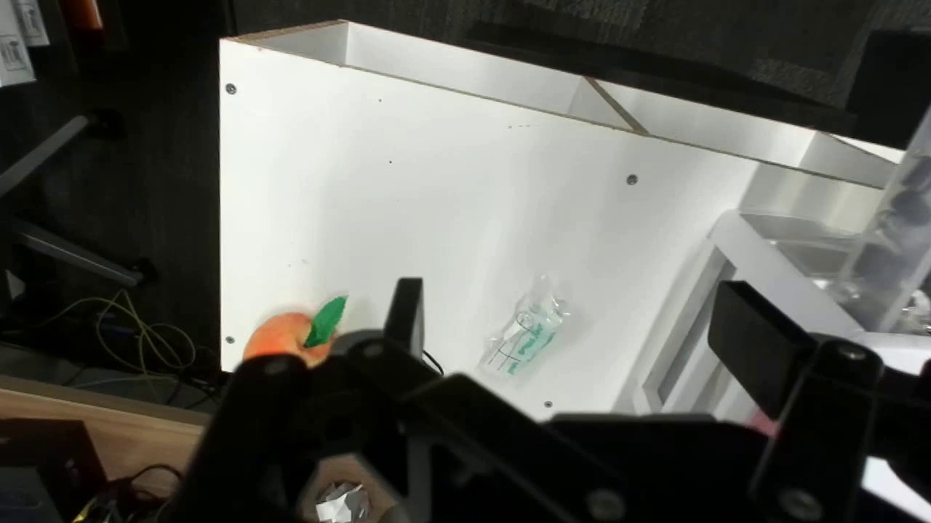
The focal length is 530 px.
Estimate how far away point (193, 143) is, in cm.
119.5
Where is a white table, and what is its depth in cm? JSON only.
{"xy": [436, 182], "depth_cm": 39.4}
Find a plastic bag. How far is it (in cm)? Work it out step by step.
Location: (528, 334)
Edge pixels: (511, 320), (547, 345)
Size in the image = √((547 − 511)² + (345 − 320)²) = 44 px
Physical size ≈ 3.8 cm
Depth = focal length × physical size / size in the image = 530 × 3.8 / 44 = 45.8 cm
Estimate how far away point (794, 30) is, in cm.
106.3
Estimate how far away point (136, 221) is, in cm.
127.7
